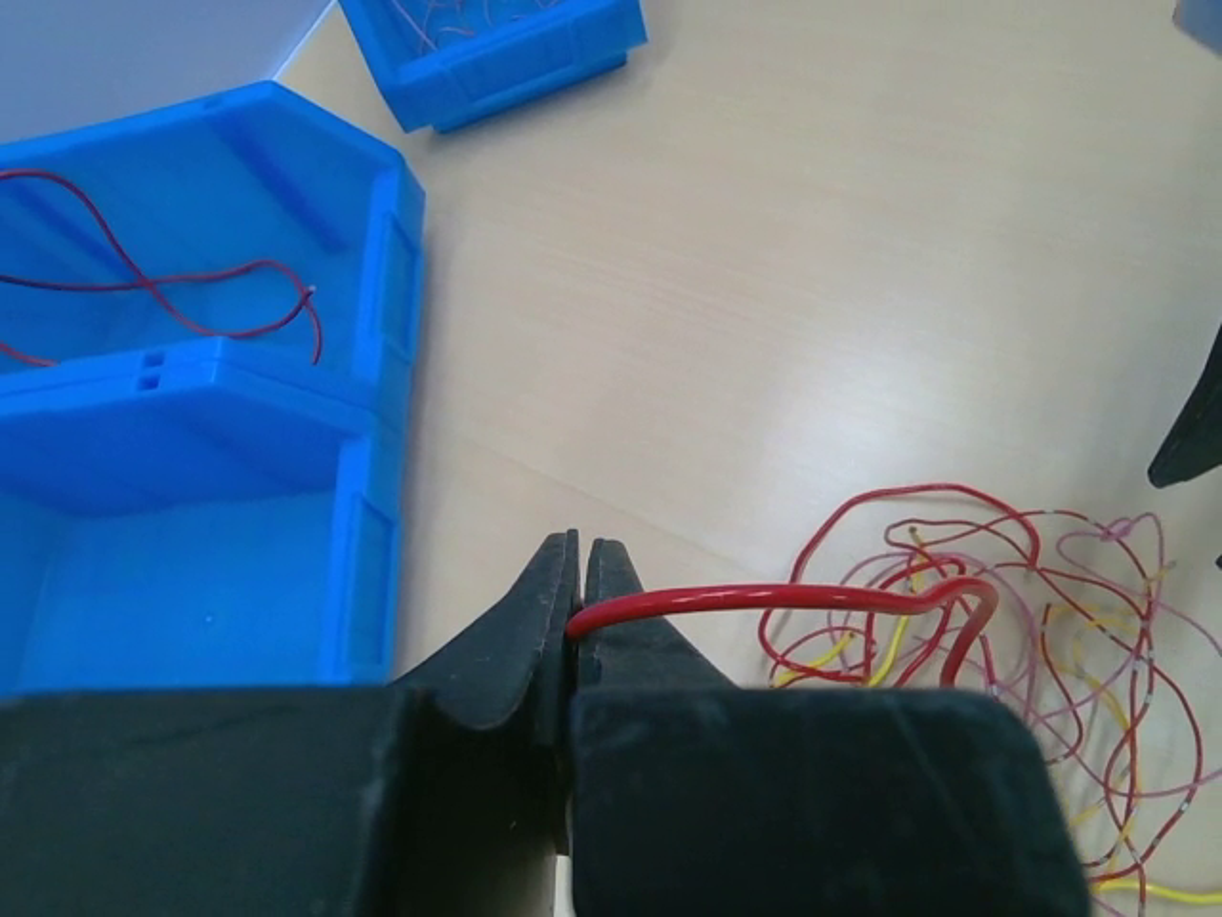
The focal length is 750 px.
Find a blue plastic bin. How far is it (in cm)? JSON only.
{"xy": [451, 62], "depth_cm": 40.7}
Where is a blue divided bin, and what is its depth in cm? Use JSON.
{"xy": [201, 526], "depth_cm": 39.2}
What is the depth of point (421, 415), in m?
0.39
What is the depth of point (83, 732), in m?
0.03
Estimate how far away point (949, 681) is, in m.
0.29
